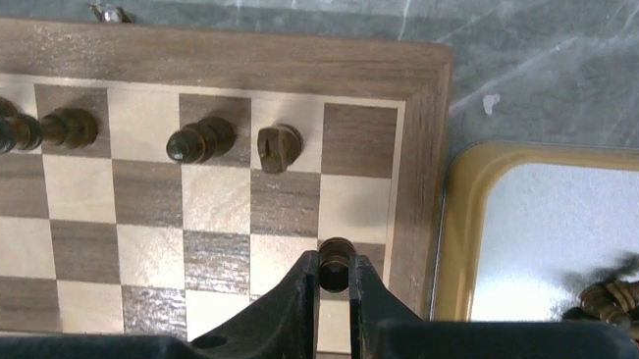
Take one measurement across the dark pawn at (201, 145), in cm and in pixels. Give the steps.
Real size ≈ 1.4 cm
Edge pixels: (194, 123), (206, 159)
Apparent size = sqrt((206 - 194)^2 + (159 - 123)^2) = 38 px
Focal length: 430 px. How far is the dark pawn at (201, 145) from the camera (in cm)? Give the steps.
Distance from the camera = focal length * real size / apparent size = 430 * 1.4 / 38 = 15.8 cm
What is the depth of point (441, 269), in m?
0.199
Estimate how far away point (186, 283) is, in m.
0.200
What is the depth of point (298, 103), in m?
0.179
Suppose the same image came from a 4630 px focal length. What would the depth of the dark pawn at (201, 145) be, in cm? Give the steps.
Distance from the camera = focal length * real size / apparent size = 4630 * 1.4 / 38 = 170.6 cm
